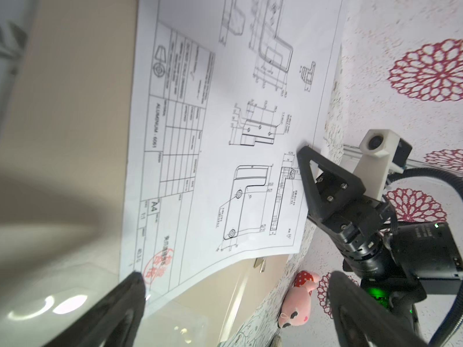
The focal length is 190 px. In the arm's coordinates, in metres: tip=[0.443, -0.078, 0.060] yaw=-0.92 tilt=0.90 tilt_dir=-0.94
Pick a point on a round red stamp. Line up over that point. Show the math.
Round red stamp: pixel (157, 267)
Going straight down, the gripper lands at: (165, 227)
Error right in the image ≈ -0.011 m
Error up in the image ≈ -0.027 m
Image right, in the arm's axes = (cos(yaw), sin(yaw)) = (cos(-0.92), sin(-0.92)) = (0.606, -0.796)
Image up, in the arm's axes = (-sin(yaw), cos(yaw)) = (0.796, 0.606)
Move = error right · image right + error up · image up = -0.011 · (0.606, -0.796) + (-0.027) · (0.796, 0.606) = (-0.028, -0.008) m
Target = tip + move = (0.443, -0.078) + (-0.028, -0.008) = (0.415, -0.086) m
Length of the move = √((-0.028)² + (-0.008)²) = 0.029 m
Already lined up (within 0.02 m)? 0.029 ≥ 0.02, so no
